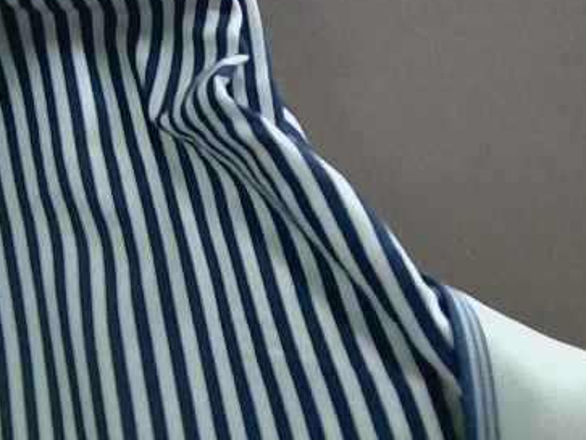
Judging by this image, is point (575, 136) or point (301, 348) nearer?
point (301, 348)

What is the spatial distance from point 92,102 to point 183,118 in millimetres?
25

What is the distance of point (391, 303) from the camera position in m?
0.174

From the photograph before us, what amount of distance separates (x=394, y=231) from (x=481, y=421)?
0.164 ft

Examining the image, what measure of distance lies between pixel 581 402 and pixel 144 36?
134 millimetres

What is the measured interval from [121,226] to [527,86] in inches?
4.43

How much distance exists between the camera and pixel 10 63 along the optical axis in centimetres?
18.8

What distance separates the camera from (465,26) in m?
0.203

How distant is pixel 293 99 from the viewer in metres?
0.198

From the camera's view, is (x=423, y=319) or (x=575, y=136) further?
(x=575, y=136)

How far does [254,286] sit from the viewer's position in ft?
0.597

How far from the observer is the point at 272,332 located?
18.0 cm

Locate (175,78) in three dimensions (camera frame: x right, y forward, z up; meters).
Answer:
(-0.030, 0.186, 0.036)

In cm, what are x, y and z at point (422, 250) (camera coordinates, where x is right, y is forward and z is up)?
(3.3, 19.2, -0.8)

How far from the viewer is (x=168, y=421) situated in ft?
0.572

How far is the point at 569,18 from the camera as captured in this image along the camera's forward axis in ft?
0.672

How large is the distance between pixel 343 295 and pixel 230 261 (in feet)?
0.093

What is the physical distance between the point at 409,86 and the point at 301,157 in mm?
44

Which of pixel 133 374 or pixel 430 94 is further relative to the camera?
pixel 430 94

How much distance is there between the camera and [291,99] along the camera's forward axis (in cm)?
19.8

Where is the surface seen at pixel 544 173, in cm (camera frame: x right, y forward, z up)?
(6.5, 19.7, 1.2)
